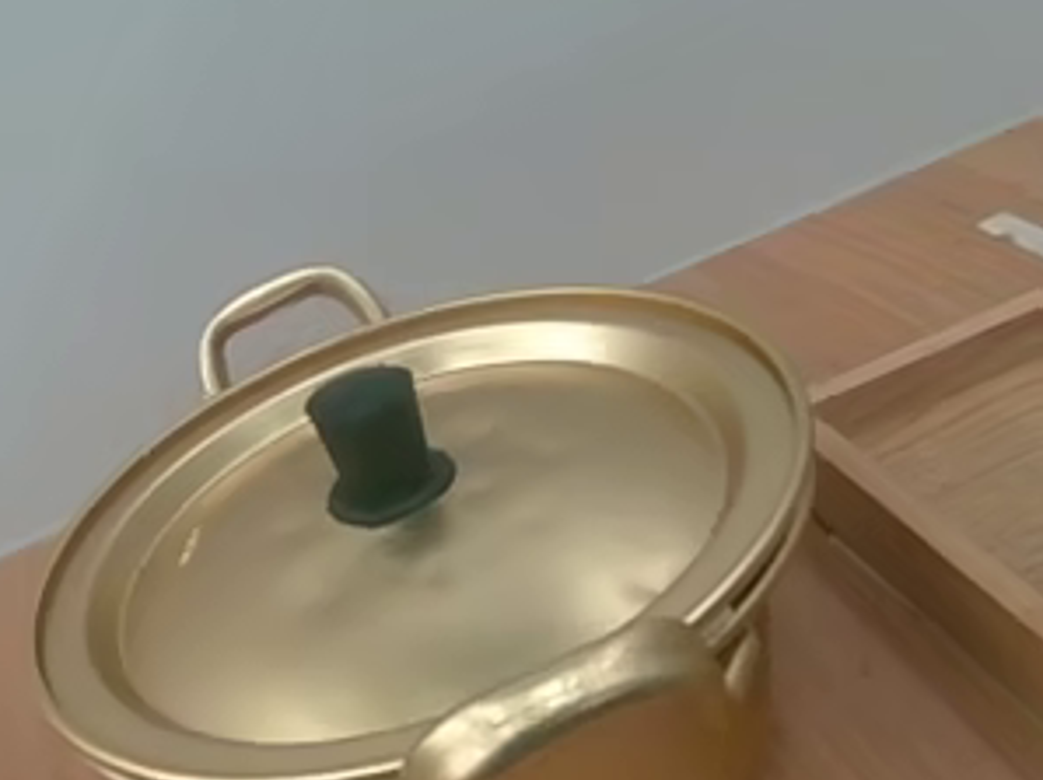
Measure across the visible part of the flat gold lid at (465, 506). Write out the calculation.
Actual size ≈ 16.6 cm
Edges: (51, 705), (777, 358)
Size in the image = √((777 - 51)² + (705 - 358)²) = 805 px
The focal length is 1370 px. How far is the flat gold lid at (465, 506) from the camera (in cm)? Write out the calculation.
Depth = focal length × actual size / size in the image = 1370 × 16.6 / 805 = 28.3 cm
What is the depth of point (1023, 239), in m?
0.445
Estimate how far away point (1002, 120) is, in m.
0.515
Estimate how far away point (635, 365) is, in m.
0.314
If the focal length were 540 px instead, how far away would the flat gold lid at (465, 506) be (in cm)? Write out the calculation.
Depth = focal length × actual size / size in the image = 540 × 16.6 / 805 = 11.1 cm
